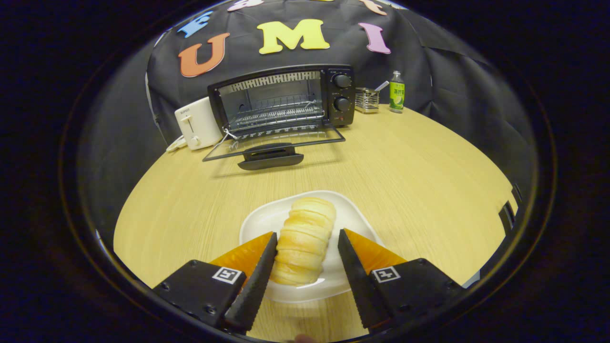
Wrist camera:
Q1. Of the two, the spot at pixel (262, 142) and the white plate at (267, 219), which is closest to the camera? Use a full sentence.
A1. Between the spot at pixel (262, 142) and the white plate at (267, 219), the one closer to the camera is the white plate at (267, 219).

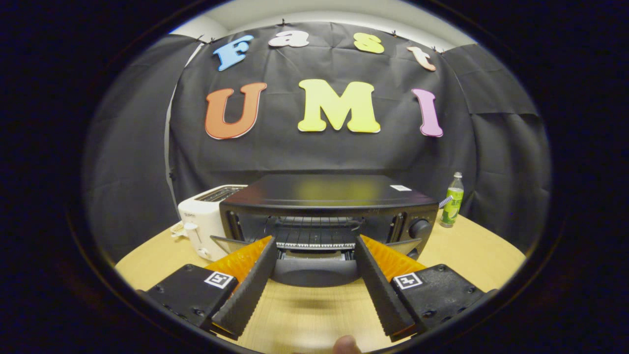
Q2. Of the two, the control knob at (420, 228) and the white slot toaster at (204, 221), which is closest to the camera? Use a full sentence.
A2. Between the control knob at (420, 228) and the white slot toaster at (204, 221), the one closer to the camera is the control knob.

